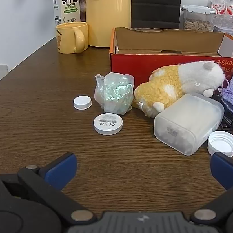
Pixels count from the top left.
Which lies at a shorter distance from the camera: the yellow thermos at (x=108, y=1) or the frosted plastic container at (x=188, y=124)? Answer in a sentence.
The frosted plastic container is in front.

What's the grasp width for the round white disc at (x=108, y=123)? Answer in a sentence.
My estimate is 4.0cm.

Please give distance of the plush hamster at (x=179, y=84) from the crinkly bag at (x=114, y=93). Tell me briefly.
Around 9.4cm, point to point.

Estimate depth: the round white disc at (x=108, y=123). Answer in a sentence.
I'd estimate 28.6cm.

